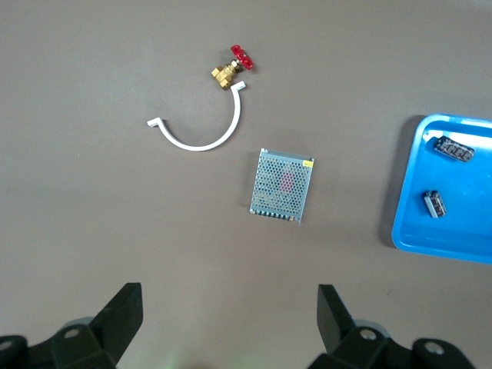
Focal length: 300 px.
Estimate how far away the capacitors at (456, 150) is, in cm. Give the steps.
True size ≈ 6.8 cm
Edges: (435, 141), (471, 157)
Apparent size = √((471 - 435)² + (157 - 141)²) = 39 px
Distance = focal length × true size / apparent size = 300 × 6.8 / 39 = 52.3 cm
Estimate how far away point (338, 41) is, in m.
0.55
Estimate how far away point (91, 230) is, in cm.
62.9
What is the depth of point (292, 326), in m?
0.65
